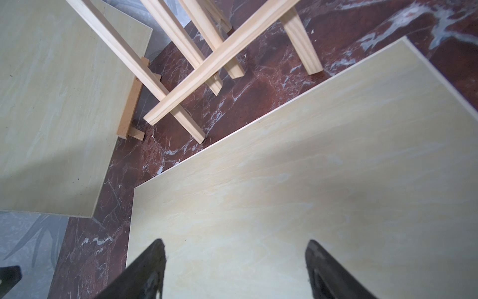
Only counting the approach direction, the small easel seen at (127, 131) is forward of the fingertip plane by 0.289m.
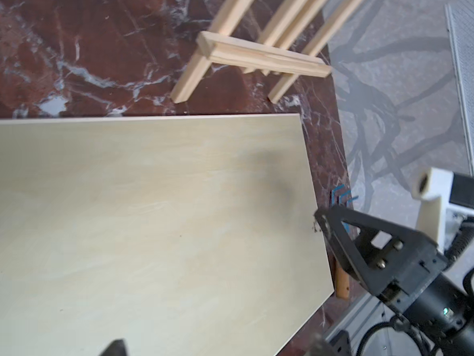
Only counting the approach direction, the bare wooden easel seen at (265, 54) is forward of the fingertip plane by 0.238m.
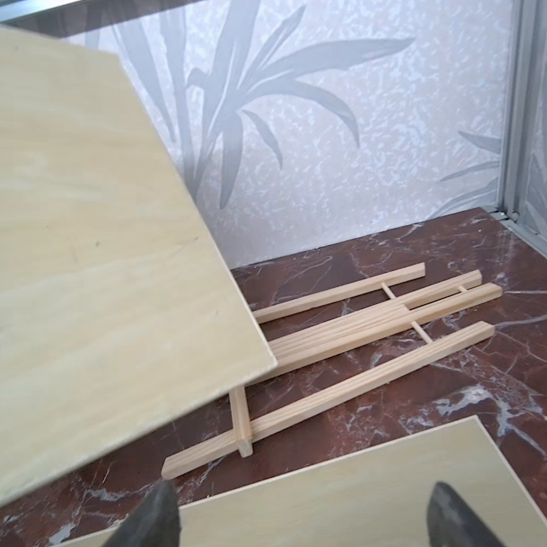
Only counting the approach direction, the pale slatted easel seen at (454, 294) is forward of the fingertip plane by 0.342m.
